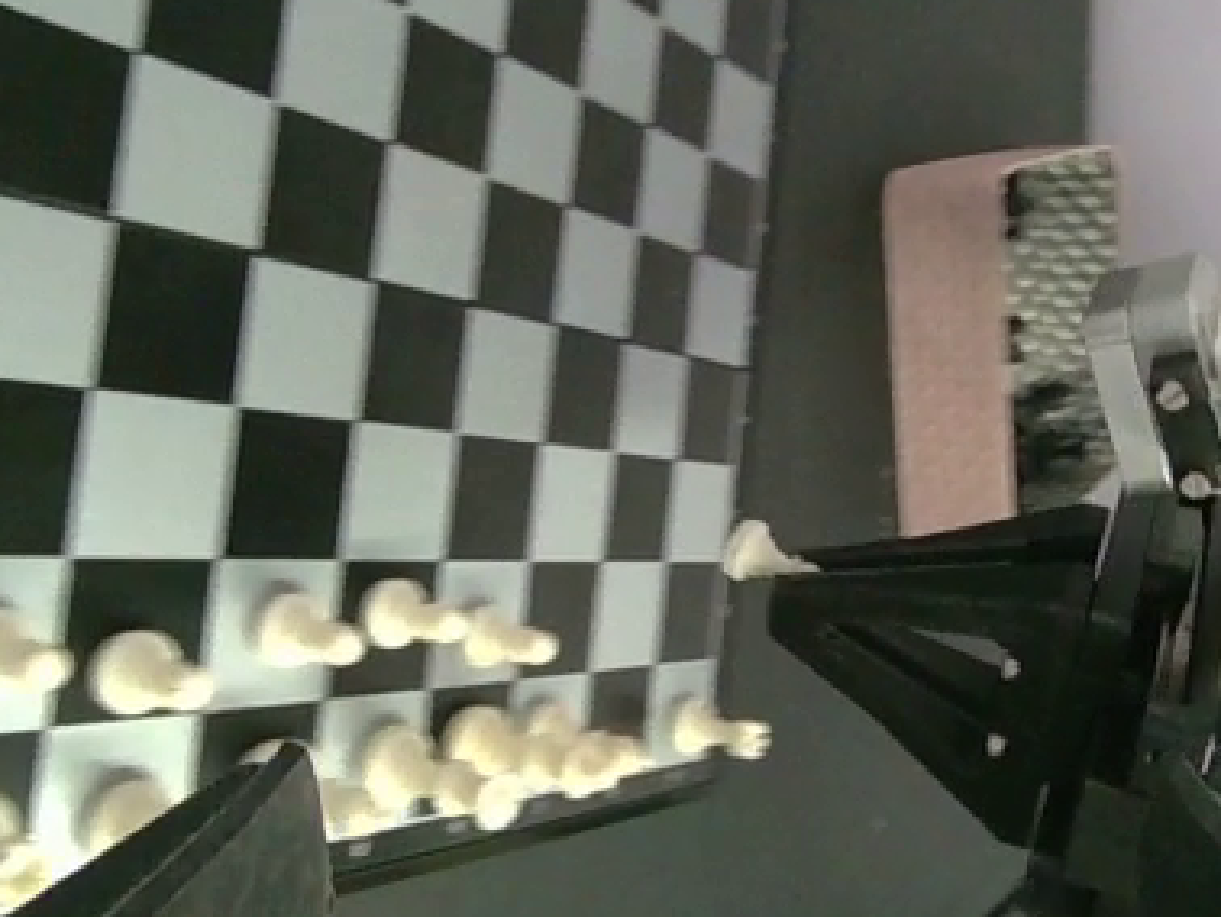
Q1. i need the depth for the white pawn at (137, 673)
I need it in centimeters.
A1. Roughly 23.9 cm from the viewpoint.

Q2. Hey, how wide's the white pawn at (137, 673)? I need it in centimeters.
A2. Around 1.5 cm, I'd say.

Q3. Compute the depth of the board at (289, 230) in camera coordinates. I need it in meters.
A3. Close to 0.270 m.

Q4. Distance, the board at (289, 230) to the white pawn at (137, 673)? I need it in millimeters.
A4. Somewhere around 95 mm.

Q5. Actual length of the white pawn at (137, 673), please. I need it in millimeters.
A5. Roughly 23 mm at its longest.

